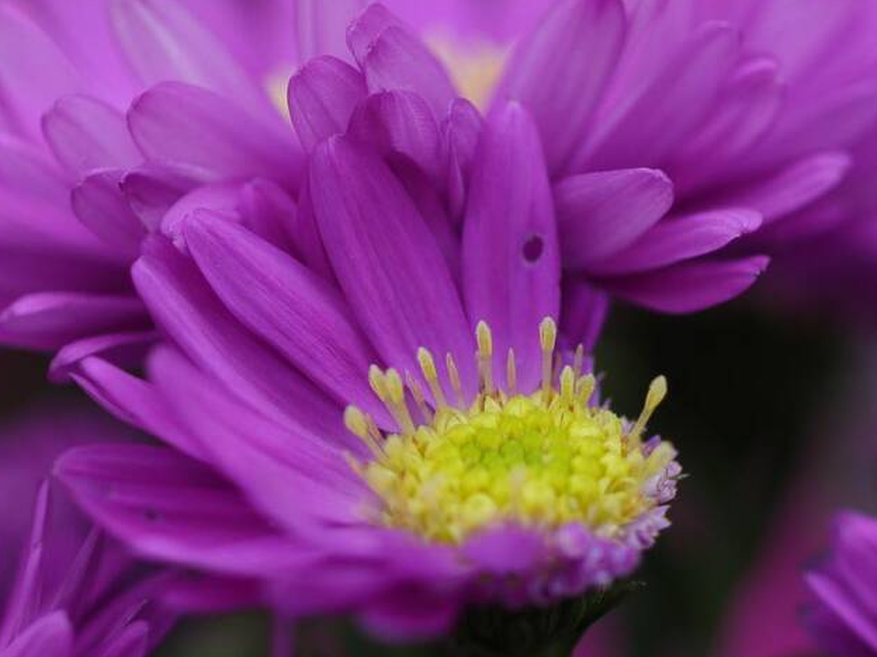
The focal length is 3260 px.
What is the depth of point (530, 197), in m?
0.102
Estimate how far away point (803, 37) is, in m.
0.110
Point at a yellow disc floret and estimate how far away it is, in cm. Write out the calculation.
Pixel: (509, 449)
Opposite edges: (353, 434), (672, 459)
Apparent span = √((672 - 353)² + (459 - 434)²) = 320 px
Actual span ≈ 1.0 cm
Distance from the camera = focal length × actual span / apparent span = 3260 × 1.0 / 320 = 10.2 cm
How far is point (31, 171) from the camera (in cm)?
10.5
